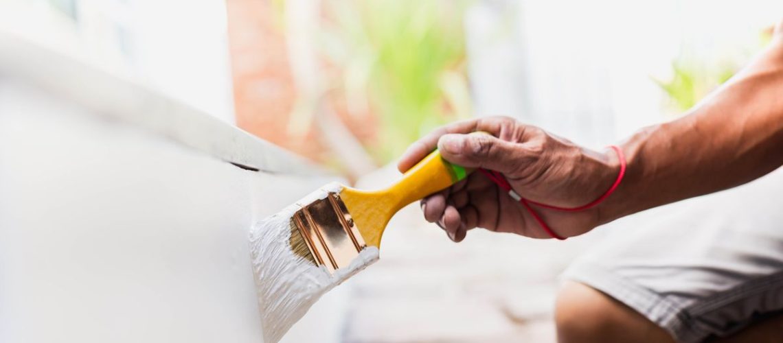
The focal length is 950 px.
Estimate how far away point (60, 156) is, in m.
0.389
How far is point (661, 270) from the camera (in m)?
0.752
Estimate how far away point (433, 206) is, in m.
0.726
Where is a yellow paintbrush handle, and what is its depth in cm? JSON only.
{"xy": [426, 179], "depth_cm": 67.3}
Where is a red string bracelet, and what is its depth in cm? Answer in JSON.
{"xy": [536, 215], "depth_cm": 74.2}
